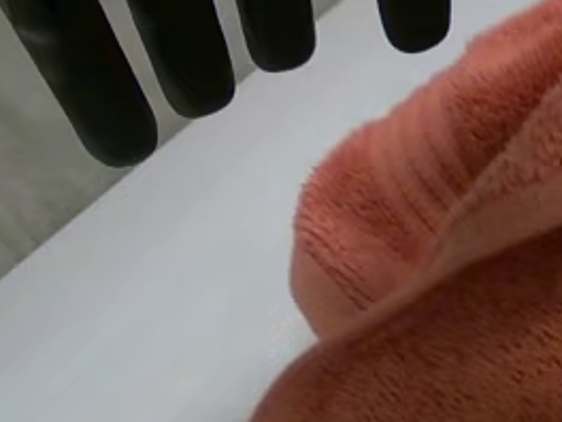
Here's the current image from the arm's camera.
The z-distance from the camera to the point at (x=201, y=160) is 55.7 centimeters.
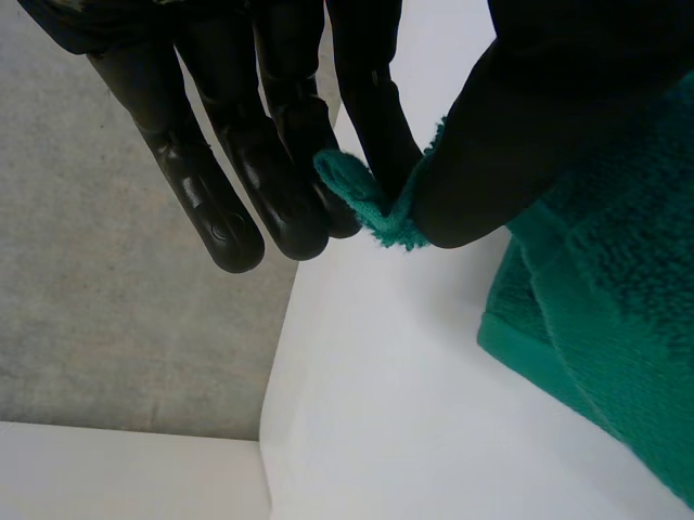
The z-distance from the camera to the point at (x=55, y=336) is 49.7 centimeters.
